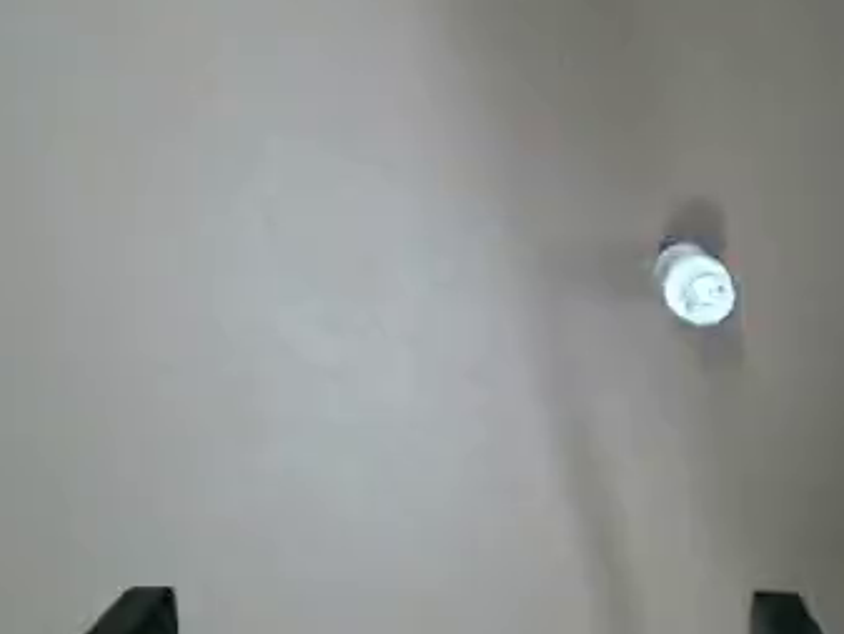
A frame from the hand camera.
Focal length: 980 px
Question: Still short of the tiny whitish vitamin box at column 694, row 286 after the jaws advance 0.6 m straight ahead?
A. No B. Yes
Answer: A. No

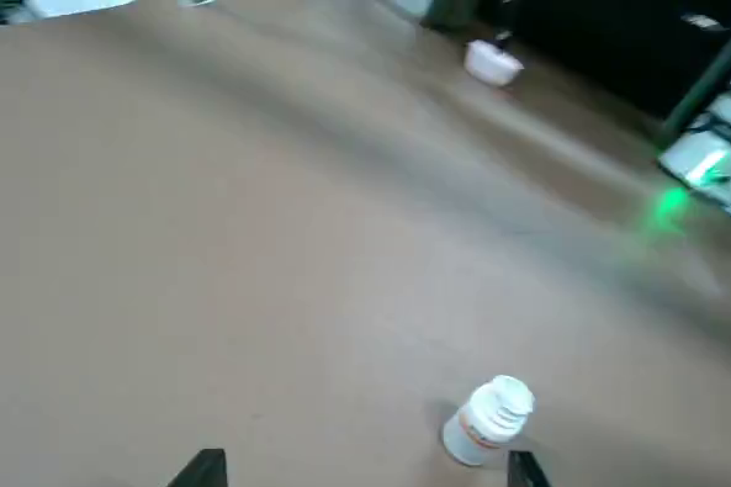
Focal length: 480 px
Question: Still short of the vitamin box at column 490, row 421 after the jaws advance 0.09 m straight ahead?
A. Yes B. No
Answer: A. Yes

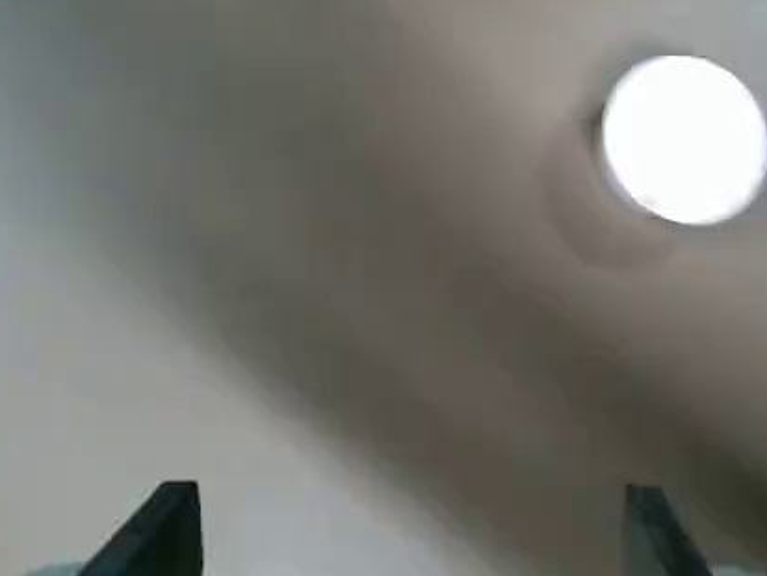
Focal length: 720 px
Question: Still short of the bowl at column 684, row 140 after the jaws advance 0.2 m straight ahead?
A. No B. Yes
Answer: B. Yes

